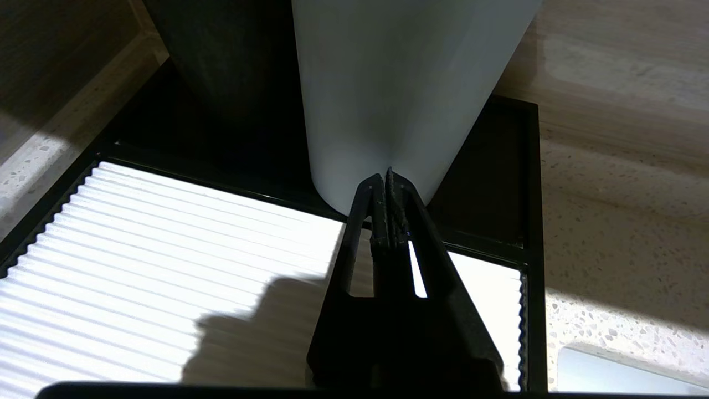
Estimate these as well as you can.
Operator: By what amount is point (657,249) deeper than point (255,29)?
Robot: 4.3 inches
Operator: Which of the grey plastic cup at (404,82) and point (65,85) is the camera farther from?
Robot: Point (65,85)
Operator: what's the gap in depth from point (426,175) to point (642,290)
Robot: 3.3 inches
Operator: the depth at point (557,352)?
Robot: 7.9 inches
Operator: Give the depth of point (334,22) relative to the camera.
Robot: 3.6 inches
